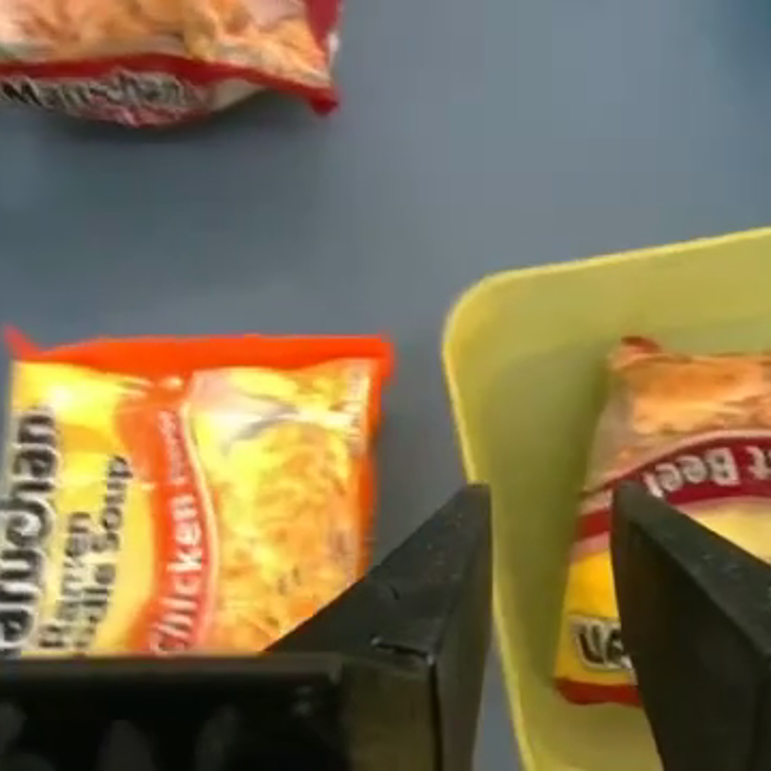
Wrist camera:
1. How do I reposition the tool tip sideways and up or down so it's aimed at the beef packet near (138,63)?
left by 11.9 cm / up by 7.8 cm
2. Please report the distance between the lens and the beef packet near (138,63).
approximately 21.2 cm
